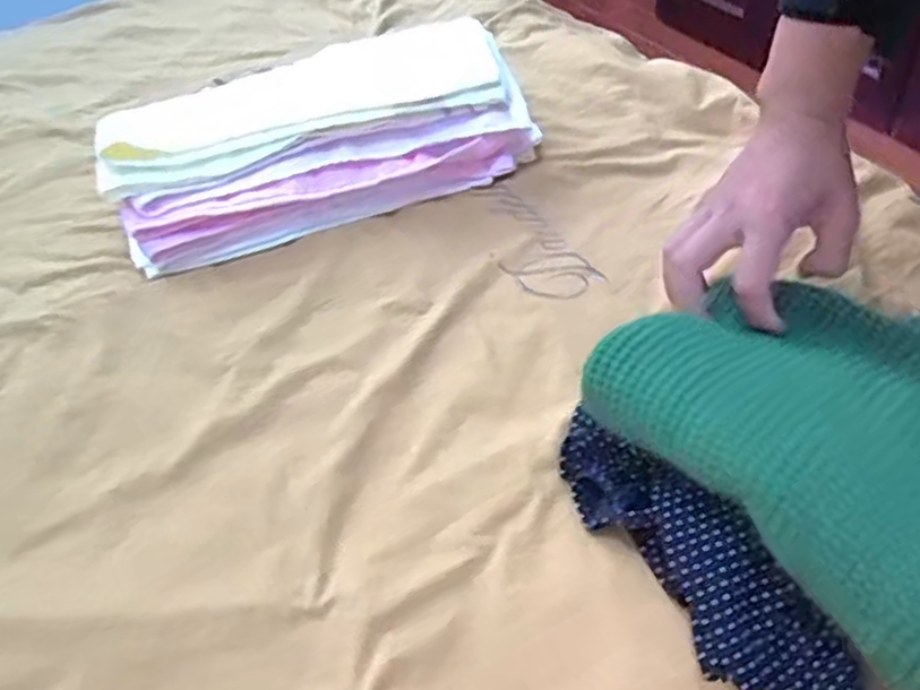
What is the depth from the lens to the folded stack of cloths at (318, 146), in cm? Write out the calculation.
Edges: (101, 194), (512, 72)
True size across the view ≈ 38.9 cm
Apparent size = √((512 − 101)² + (194 − 72)²) = 429 px
Focal length ≈ 780 px
Depth = focal length × true size ÷ apparent size = 780 × 38.9 ÷ 429 = 70.7 cm
